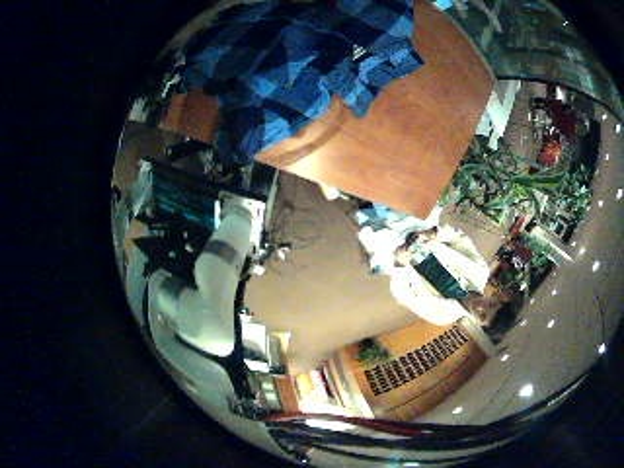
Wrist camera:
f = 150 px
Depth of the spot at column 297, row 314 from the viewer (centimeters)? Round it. About 163 cm.
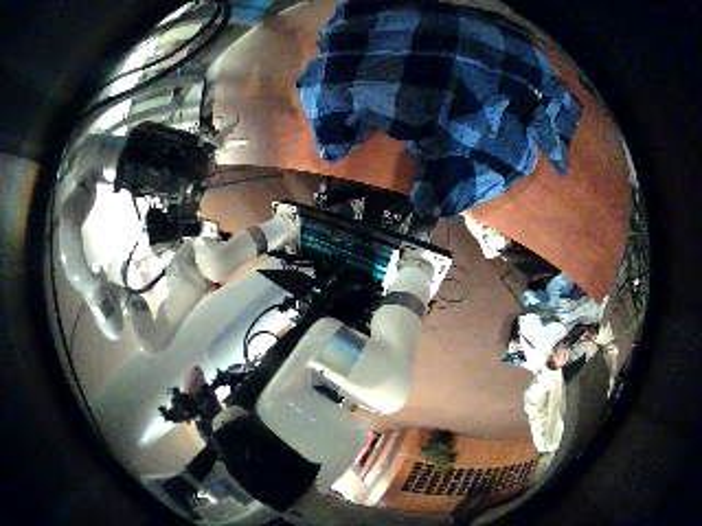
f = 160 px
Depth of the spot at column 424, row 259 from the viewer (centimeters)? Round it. About 37 cm.
